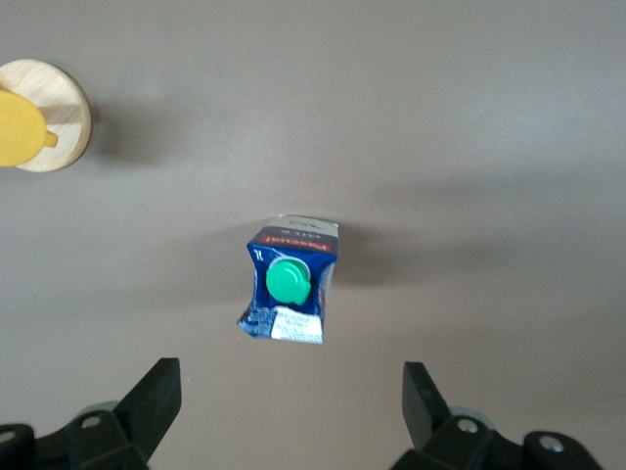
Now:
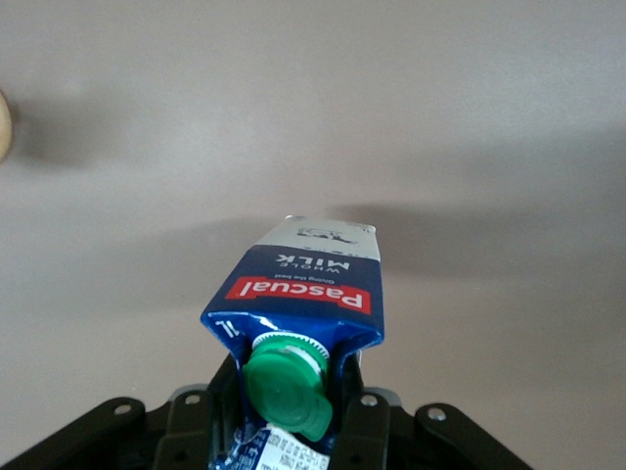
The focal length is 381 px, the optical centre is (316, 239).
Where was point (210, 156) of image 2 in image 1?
[275, 153]
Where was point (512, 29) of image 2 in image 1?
[552, 42]
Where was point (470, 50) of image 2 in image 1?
[515, 60]
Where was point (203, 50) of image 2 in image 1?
[274, 58]
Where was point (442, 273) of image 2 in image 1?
[487, 263]
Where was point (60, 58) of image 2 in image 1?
[141, 64]
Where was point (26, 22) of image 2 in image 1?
[114, 32]
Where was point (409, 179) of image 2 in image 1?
[458, 176]
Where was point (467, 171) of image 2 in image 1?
[510, 169]
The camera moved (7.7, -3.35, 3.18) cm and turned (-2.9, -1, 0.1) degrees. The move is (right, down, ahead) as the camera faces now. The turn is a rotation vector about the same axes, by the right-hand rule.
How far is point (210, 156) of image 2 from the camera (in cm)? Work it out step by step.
Same point in image 1: (275, 153)
Lens distortion: small
Without the rotation = (275, 153) rotated by (2.9, 1, -0.1) degrees = (281, 133)
Disparity in x = 281 − 210 = 71 px
Pixels from centre = 281 − 316 = -35 px
Depth = (focal length × move right − pixels from centre × move ahead) ÷ disparity = (381 × 7.7 − (-35) × 3.18) ÷ 71 = (2933.7 − (-111.3)) ÷ 71 = 3045 ÷ 71 = 42.9 cm
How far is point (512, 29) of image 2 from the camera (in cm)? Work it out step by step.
Same point in image 1: (552, 42)
Lens distortion: small
Without the rotation = (552, 42) rotated by (2.9, 1, -0.1) degrees = (568, 14)
Disparity in x = 568 − 512 = 56 px
Pixels from centre = 568 − 316 = 252 px
Depth = (focal length × move right − pixels from centre × move ahead) ÷ disparity = (381 × 7.7 − 252 × 3.18) ÷ 56 = (2933.7 − 801.36) ÷ 56 = 2132.34 ÷ 56 = 38.1 cm
